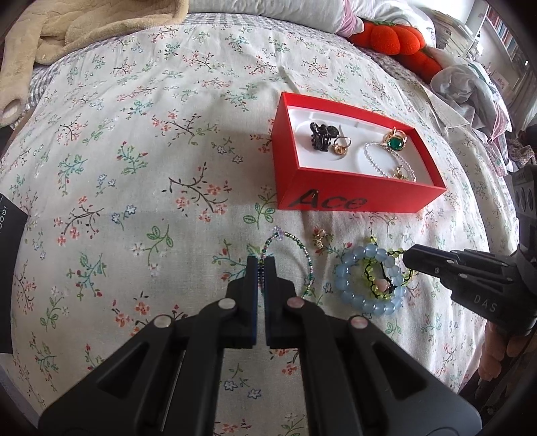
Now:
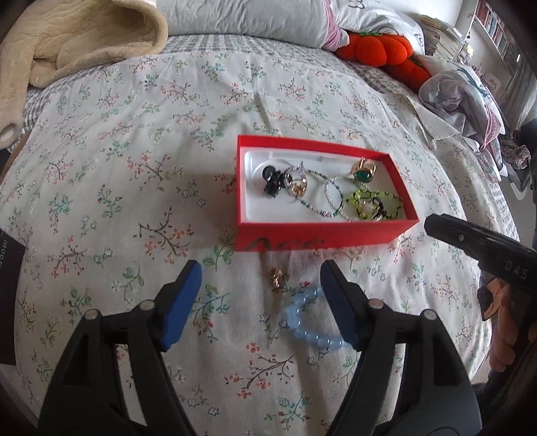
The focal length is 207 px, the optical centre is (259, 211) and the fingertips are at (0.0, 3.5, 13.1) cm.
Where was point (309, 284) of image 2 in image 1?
[352, 245]
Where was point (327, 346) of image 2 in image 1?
[371, 311]
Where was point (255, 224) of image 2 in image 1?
[312, 170]
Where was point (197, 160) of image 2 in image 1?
[231, 118]
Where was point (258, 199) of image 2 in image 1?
[306, 152]
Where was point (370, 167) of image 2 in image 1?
[402, 137]
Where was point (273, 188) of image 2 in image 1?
[319, 142]
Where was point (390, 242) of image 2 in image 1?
[417, 212]
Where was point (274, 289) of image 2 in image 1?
[317, 250]
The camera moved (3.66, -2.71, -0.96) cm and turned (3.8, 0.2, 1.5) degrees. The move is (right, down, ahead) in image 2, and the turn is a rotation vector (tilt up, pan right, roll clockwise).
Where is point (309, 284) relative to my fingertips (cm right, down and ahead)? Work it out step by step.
In image 1: (352, 245)
Lens distortion: too large to triangulate
Depth by eye ≈ 17.5 cm
Right of the camera ≈ 4.6 cm
Down from the camera ≈ 6.6 cm
Offset = (right, down, depth) − fingertips = (4.6, 6.6, 17.5) − (0.0, 3.5, 13.1) = (4.6, 3.1, 4.4) cm
Between the fingers? no
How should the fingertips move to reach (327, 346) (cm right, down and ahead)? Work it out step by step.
In image 1: (371, 311)
Lens distortion: too large to triangulate
Depth by eye ≈ 14.5 cm
Right of the camera ≈ 5.9 cm
Down from the camera ≈ 11.7 cm
Offset = (right, down, depth) − fingertips = (5.9, 11.7, 14.5) − (0.0, 3.5, 13.1) = (5.9, 8.2, 1.4) cm
Between the fingers? no
